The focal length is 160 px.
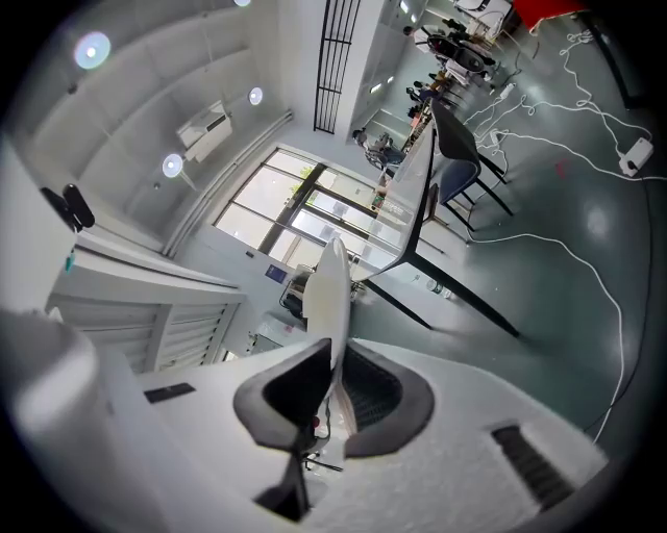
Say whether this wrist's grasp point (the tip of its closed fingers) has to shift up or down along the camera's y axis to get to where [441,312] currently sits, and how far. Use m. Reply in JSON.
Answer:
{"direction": "down", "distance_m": 0.352}

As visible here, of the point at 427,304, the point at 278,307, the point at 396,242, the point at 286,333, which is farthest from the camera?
the point at 278,307

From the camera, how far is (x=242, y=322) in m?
3.409

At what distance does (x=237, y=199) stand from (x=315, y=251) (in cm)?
305.5

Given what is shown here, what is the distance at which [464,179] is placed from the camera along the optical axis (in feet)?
2.412

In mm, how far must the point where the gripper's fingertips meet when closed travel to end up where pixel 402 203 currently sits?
803

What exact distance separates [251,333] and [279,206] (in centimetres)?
354.3

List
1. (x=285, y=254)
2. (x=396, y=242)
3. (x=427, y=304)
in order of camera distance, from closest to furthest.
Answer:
(x=396, y=242)
(x=427, y=304)
(x=285, y=254)

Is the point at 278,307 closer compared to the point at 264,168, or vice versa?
the point at 278,307

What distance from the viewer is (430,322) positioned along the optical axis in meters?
1.171

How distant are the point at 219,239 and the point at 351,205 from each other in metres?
4.003

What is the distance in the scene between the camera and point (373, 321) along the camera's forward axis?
7.309 feet

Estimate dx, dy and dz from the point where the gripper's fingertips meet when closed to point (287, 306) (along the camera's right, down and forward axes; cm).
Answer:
(-105.6, 90.5, 322.0)

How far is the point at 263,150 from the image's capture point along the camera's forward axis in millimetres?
4401

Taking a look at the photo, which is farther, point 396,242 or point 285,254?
point 285,254

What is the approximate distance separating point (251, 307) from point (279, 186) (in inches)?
144.97

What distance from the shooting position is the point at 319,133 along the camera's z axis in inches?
188.85

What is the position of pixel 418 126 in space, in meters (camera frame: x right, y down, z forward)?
(1.623, -2.678, 2.290)

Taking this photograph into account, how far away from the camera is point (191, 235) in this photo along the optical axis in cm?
360.4

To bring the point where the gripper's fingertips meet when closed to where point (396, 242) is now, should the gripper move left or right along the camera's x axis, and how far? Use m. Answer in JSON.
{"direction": "right", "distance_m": 0.246}

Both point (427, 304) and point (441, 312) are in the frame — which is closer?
point (441, 312)

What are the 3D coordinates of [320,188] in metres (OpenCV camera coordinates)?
(-0.473, -2.364, 4.727)

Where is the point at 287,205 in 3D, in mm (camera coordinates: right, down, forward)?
(-1445, -1730, 4464)

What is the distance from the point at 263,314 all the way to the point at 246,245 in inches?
72.81

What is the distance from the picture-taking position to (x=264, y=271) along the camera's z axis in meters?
3.728

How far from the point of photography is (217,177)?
3566 mm

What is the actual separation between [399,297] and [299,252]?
10.193ft
